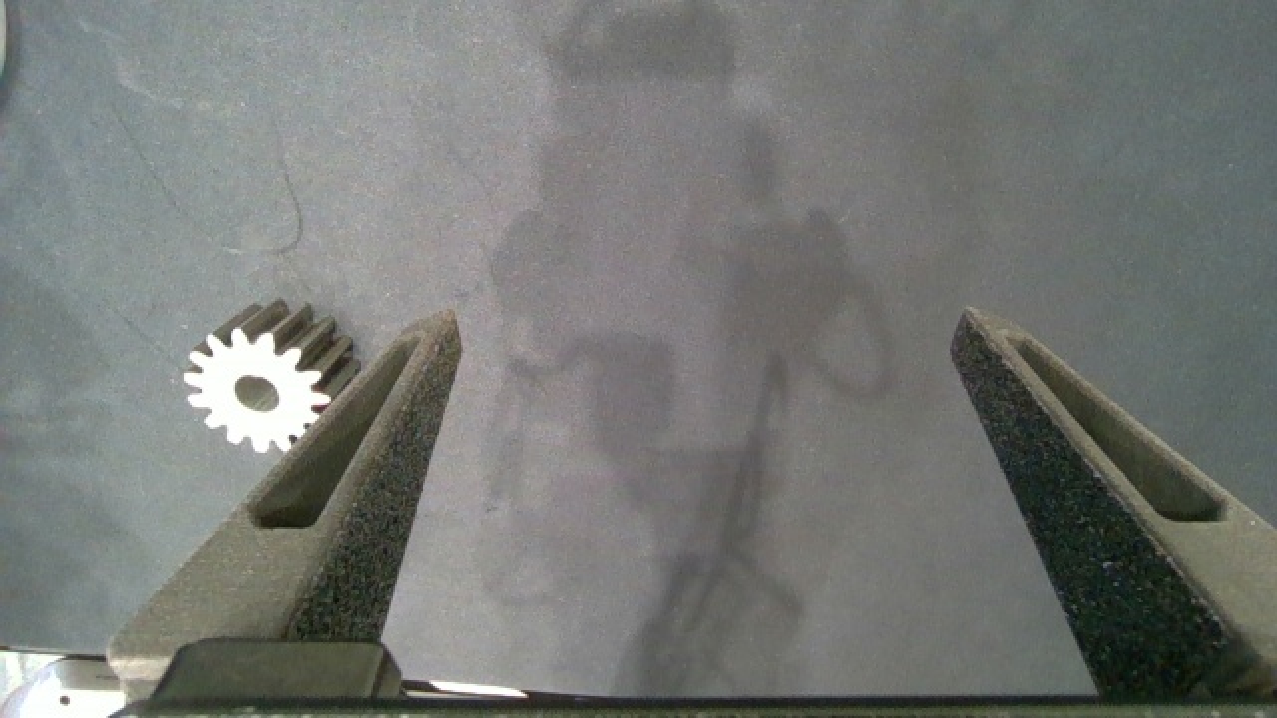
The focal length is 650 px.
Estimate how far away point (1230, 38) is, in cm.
21.9
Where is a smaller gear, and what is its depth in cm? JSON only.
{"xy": [272, 367], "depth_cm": 22.8}
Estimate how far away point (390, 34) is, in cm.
21.1
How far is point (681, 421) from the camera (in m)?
0.278
